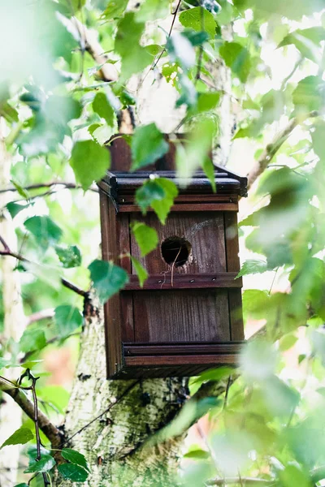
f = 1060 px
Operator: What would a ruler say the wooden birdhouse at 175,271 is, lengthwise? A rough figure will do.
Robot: 0.3 m
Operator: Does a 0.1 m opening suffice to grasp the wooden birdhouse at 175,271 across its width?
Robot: nope
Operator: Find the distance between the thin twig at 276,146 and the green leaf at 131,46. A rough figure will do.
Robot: 0.4 m
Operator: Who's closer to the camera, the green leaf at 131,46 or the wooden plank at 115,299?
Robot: the green leaf
